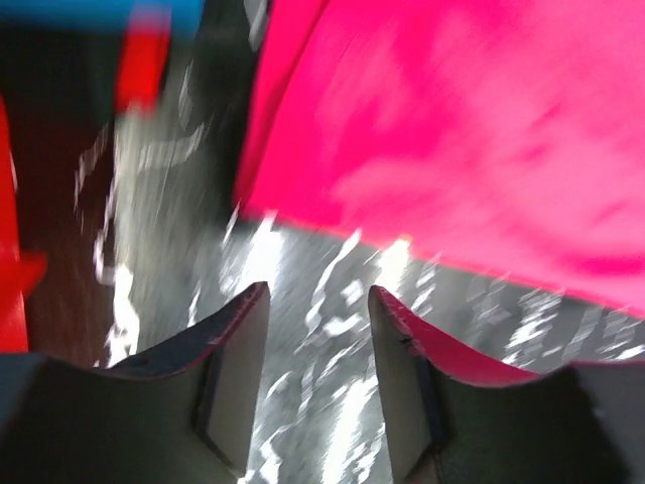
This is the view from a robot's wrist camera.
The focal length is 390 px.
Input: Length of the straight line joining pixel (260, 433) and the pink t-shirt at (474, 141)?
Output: 19.7 cm
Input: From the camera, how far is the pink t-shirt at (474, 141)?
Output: 18.5 cm
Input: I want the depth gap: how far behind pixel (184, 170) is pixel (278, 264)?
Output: 2.9 cm
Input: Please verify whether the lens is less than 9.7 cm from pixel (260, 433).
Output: no
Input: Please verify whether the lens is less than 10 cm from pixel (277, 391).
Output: no
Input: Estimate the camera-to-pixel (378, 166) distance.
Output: 17.5 cm
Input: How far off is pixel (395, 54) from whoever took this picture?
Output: 15.9 cm
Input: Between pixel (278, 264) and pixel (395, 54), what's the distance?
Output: 10.5 cm
